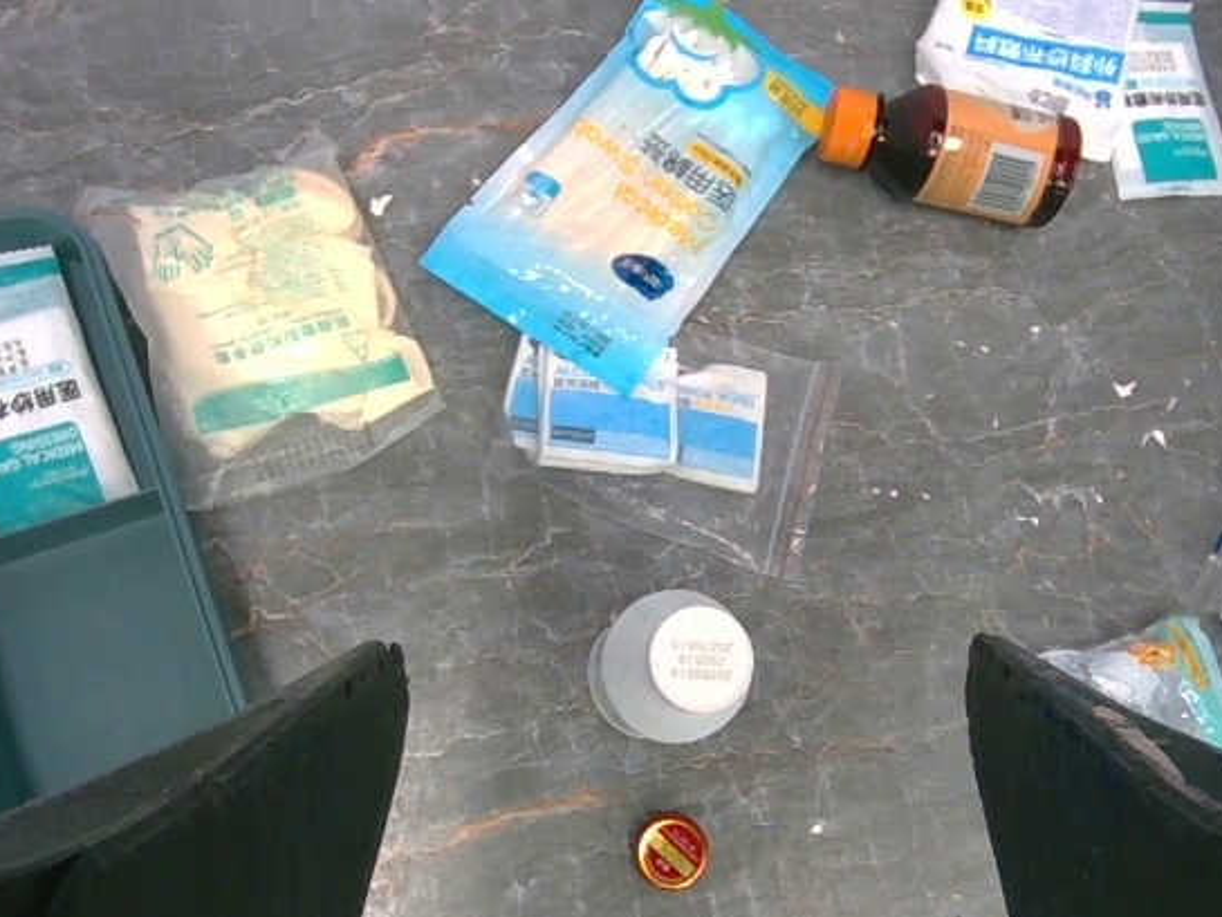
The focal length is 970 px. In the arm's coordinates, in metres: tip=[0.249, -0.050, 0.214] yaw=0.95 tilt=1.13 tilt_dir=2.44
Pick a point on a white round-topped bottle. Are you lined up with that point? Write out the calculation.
White round-topped bottle: at (669, 662)
Going straight down, the gripper lands at: (594, 728)
Offset right in the image ≈ 0.013 m
Offset up in the image ≈ 0.013 m
Image right, in the arm's axes = (cos(yaw), sin(yaw)) = (cos(0.95), sin(0.95)) = (0.582, 0.813)
Image up, in the arm's axes = (-sin(yaw), cos(yaw)) = (-0.813, 0.582)
Move = offset right · image right + offset up · image up = 0.013 · (0.582, 0.813) + 0.013 · (-0.813, 0.582) = (-0.003, 0.018) m
Goal = tip + move = (0.249, -0.050) + (-0.003, 0.018) = (0.246, -0.032) m
Length of the move = √((-0.003)² + 0.018²) = 0.018 m
Lined up (within 0.02 m)? 0.018 < 0.02, so yes
